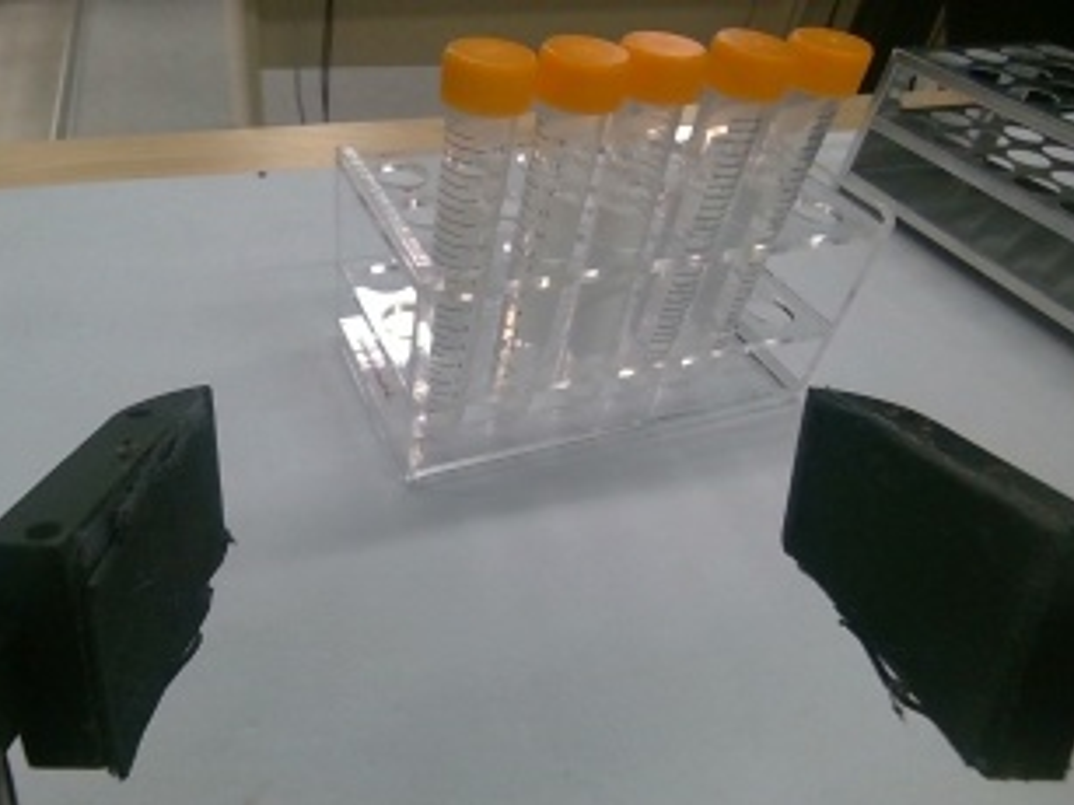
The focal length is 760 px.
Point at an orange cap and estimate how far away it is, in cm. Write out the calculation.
Pixel: (484, 61)
Edge pixels: (442, 77), (533, 77)
Apparent span = 533 − 442 = 91 px
Real span ≈ 1.9 cm
Distance = focal length × real span / apparent span = 760 × 1.9 / 91 = 15.9 cm
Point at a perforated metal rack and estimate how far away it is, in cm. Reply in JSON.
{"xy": [1012, 148], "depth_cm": 33.1}
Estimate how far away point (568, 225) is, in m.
0.195
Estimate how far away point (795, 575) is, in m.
0.218
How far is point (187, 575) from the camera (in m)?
0.082
